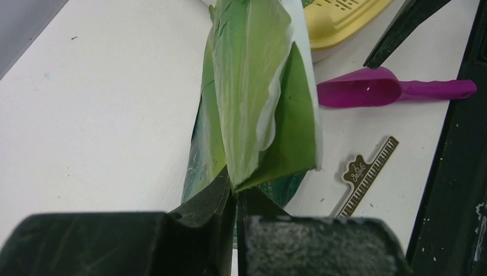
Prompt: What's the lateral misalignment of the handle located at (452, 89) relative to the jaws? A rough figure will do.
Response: Right by 29 centimetres.

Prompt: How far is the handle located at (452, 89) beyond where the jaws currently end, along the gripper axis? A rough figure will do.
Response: 19 centimetres.

